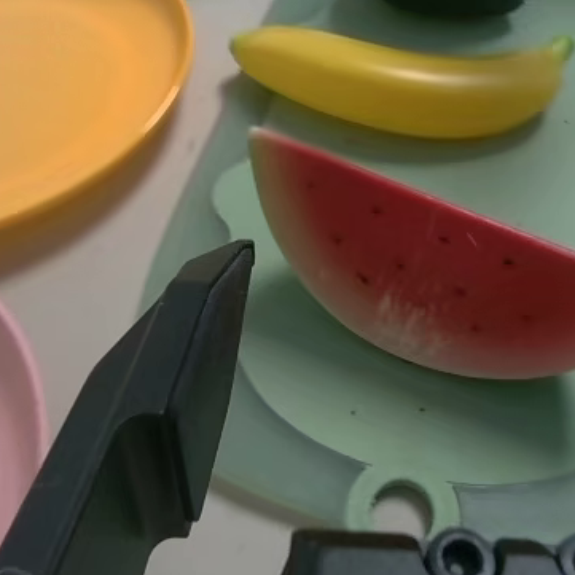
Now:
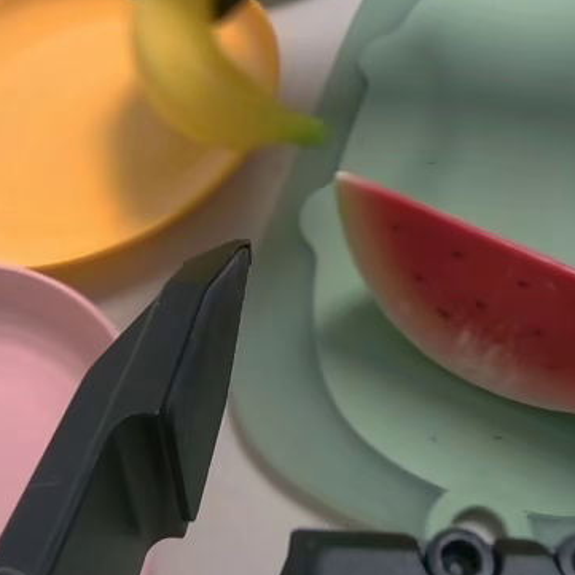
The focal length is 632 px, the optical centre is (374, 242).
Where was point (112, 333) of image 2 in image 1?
[0, 308]
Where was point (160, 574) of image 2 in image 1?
hidden
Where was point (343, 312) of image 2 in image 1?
[259, 289]
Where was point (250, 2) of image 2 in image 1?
out of view
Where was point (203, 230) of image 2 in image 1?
[108, 208]
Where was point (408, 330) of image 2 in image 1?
[328, 299]
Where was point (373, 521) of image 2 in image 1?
[291, 501]
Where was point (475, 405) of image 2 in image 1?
[397, 377]
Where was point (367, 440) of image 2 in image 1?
[284, 417]
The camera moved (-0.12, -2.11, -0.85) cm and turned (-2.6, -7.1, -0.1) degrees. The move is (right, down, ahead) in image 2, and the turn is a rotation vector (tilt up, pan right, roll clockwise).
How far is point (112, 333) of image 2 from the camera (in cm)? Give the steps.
Match in image 1: (0, 308)
Lens distortion: small
Corrected for the turn = (0, 308) rotated by (2.6, 7.1, 0.1) degrees = (100, 275)
Disparity in y = 275 − 333 = -58 px
Pixels from centre = 275 − 242 = 33 px
Depth = (focal length × move down − pixels from centre × move ahead) ÷ disparity = (632 × (-2.11) − 33 × (-0.85)) ÷ (-58) = (-1333.52 − (-28.05)) ÷ (-58) = -1305.47 ÷ (-58) = 22.5 cm
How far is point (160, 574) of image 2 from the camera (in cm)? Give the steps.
Match in image 1: hidden, so can't triangulate
Depth by eye ≈ 20.6 cm
